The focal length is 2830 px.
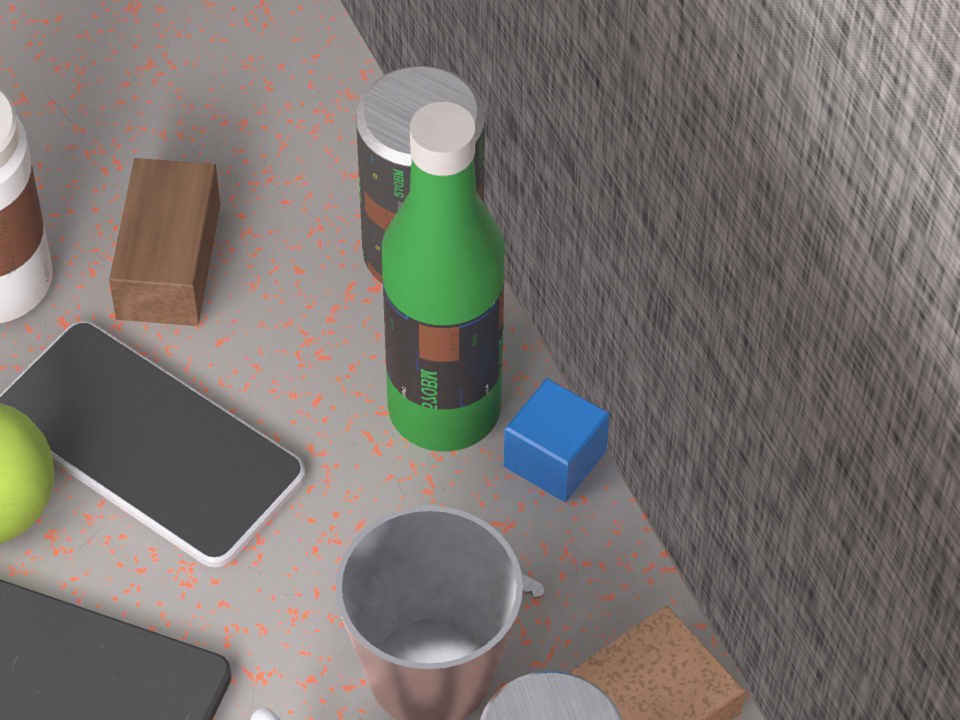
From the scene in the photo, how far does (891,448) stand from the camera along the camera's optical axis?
181.5 cm

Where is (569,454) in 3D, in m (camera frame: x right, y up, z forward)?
(0.045, -0.048, 1.426)

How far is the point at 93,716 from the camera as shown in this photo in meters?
1.371

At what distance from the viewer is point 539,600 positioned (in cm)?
142.3

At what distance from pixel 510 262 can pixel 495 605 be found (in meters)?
1.132

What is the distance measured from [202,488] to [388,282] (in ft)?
0.526

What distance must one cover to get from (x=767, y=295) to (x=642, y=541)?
512 mm

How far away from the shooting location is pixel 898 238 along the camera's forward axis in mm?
1685

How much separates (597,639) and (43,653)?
0.274 metres

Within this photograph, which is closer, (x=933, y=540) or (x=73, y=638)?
(x=73, y=638)

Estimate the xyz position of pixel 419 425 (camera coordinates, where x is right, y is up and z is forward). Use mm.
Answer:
(-31, -34, 1457)

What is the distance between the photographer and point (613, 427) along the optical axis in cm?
237.4

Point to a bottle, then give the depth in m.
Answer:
(443, 292), 1.356 m

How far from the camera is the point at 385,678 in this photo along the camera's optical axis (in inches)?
52.48

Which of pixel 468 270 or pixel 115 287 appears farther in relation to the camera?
pixel 115 287

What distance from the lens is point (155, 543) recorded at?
144.0 cm

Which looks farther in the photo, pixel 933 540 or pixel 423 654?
pixel 933 540

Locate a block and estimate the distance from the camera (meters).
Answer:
(165, 242), 1.501 meters

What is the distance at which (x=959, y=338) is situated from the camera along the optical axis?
1.655 metres
